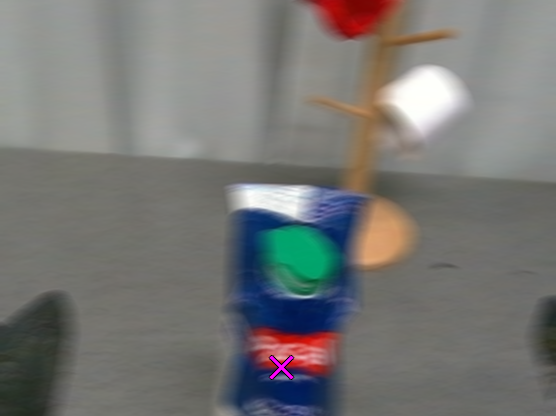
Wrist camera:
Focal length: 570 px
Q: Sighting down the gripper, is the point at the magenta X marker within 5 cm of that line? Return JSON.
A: {"answer": false}
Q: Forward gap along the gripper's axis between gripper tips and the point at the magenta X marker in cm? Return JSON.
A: {"answer_cm": 10.4}
